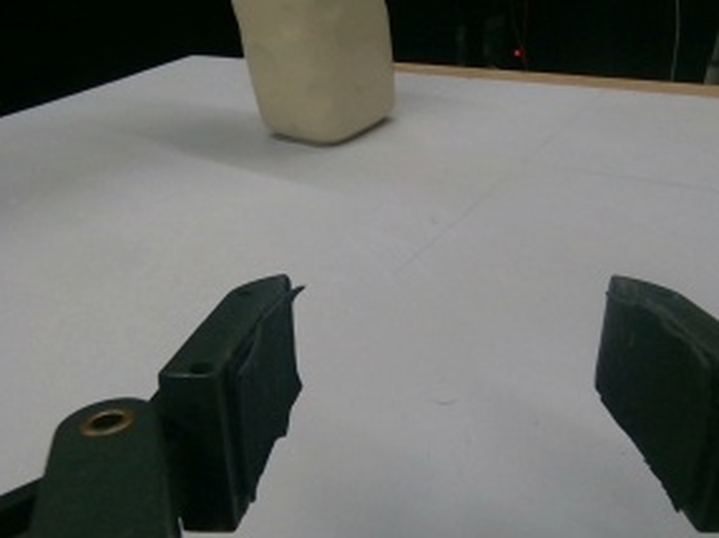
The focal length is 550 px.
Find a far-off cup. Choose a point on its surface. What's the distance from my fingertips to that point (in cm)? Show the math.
Where the fingertips would meet: at (447, 333), depth ≈ 11.2 cm
Far-off cup: at (315, 66), depth ≈ 33.4 cm
Forward = object depth - fingertip depth = 33.4 - 11.2 = 22.2 cm
Right of the fingertips ≈ -6.3 cm
Down from the fingertips ≈ -15.1 cm
Straight-line distance = √(forward² + right² + down²) = √(22.2² + (-6.3)² + (-15.1)²) = 27.6 cm
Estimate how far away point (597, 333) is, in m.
0.197
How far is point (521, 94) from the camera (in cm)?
42.7
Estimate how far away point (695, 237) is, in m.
0.239
